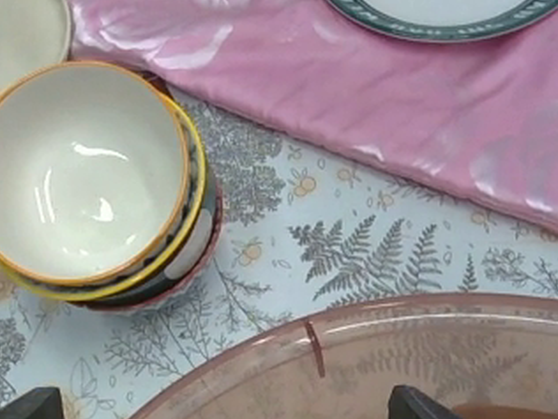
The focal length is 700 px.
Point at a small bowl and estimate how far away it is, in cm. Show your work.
Location: (78, 165)
Edge pixels: (77, 62), (77, 285)
Size in the image = 285 - 62 = 223 px
Physical size: about 11.1 cm
Distance from the camera = focal length * physical size / size in the image = 700 * 11.1 / 223 = 34.8 cm
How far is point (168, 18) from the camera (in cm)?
50.2
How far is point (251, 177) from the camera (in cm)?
46.2
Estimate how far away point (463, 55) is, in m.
0.464
